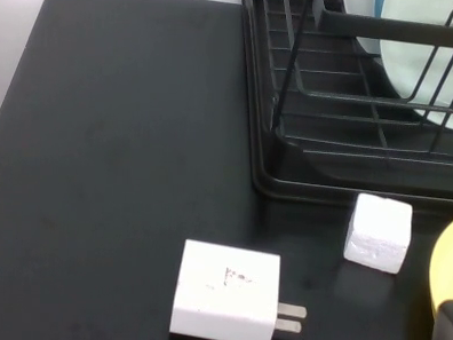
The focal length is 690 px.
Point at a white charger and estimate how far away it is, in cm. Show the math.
Position in the image: (227, 294)
Opposite edges: (177, 285), (304, 308)
Apparent size = sqrt((304 - 177)^2 + (308 - 285)^2) = 129 px
True size: about 7.3 cm
Distance = focal length * true size / apparent size = 690 * 7.3 / 129 = 39.0 cm
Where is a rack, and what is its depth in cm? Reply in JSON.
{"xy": [333, 132], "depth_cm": 51.2}
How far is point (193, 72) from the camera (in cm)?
57.7
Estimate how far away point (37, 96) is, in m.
0.52
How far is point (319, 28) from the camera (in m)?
0.38
